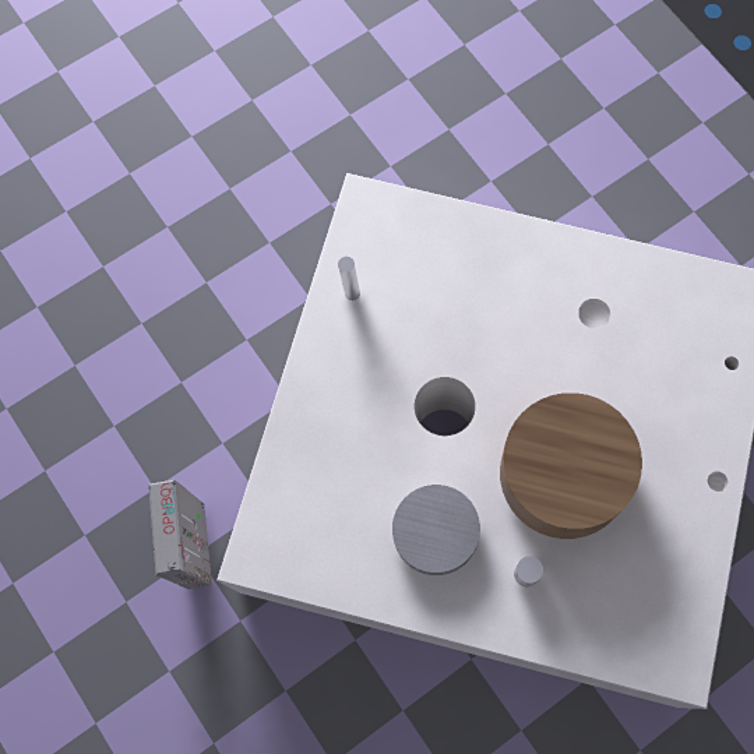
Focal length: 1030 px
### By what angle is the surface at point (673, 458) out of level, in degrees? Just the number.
0

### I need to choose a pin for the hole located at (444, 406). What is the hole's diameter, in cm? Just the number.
2.5

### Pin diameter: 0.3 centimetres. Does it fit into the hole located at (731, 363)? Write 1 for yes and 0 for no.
1

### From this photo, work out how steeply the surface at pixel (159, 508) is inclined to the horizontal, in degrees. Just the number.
1

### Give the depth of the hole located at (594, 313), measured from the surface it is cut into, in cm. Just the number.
0.4

